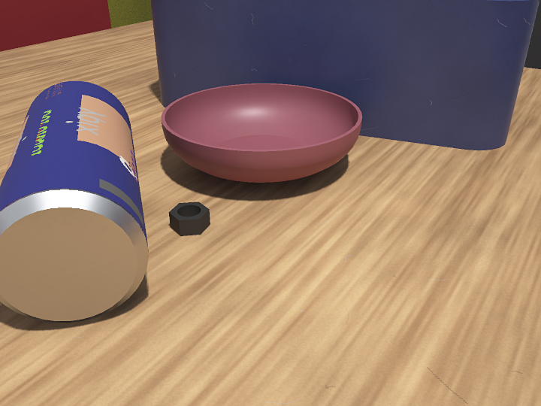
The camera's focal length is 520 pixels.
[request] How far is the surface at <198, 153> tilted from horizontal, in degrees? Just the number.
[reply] 84
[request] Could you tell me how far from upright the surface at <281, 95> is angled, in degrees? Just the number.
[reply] 10
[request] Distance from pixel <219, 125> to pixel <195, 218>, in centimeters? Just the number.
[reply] 11
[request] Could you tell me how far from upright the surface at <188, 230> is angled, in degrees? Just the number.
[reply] 0
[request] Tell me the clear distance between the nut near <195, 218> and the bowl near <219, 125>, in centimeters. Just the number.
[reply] 2
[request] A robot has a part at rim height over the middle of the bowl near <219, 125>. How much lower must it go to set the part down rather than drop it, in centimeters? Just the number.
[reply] 3
